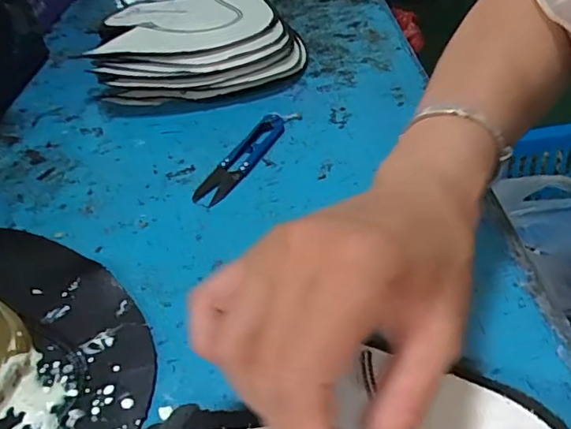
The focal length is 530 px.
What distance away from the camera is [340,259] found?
0.168m

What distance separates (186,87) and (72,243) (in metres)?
0.176

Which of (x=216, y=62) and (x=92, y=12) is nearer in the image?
(x=216, y=62)

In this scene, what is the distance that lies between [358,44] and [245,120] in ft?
0.560

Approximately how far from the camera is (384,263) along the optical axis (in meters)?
0.167

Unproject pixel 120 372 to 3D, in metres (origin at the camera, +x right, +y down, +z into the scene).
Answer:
(-0.081, 0.078, 0.259)

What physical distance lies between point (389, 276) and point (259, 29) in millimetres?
360

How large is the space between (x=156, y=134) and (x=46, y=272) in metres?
0.160

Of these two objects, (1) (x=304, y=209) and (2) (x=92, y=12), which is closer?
(1) (x=304, y=209)

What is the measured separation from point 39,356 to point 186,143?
7.90 inches

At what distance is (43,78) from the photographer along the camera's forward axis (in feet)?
1.791

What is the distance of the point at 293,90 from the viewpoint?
46.7cm

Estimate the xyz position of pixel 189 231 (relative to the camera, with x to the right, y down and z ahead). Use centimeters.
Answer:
(-6.1, 1.1, 33.7)

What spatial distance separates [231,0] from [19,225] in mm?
281

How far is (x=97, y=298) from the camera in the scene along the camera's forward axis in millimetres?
294

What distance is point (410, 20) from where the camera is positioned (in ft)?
4.478

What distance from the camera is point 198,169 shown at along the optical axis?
390mm

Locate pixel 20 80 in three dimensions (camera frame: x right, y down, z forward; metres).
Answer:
(-0.264, -0.134, 0.526)

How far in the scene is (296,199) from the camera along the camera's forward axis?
1.152ft

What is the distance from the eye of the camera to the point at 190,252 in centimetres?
32.3

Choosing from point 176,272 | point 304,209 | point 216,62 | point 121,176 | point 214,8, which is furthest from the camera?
point 214,8

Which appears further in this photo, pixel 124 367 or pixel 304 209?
pixel 304 209

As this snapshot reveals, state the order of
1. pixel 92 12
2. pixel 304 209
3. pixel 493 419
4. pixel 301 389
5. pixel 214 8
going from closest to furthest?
pixel 301 389 → pixel 493 419 → pixel 304 209 → pixel 214 8 → pixel 92 12
